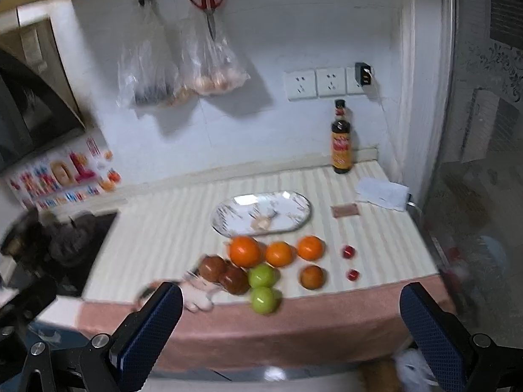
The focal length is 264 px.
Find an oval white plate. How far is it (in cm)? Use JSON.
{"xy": [262, 214], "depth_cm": 75.5}
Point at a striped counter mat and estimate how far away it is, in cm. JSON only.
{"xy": [175, 227], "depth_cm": 77.2}
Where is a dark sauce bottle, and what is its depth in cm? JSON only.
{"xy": [341, 143], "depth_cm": 78.0}
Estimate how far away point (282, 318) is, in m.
0.525
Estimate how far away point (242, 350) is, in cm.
54.7
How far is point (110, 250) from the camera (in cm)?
72.3
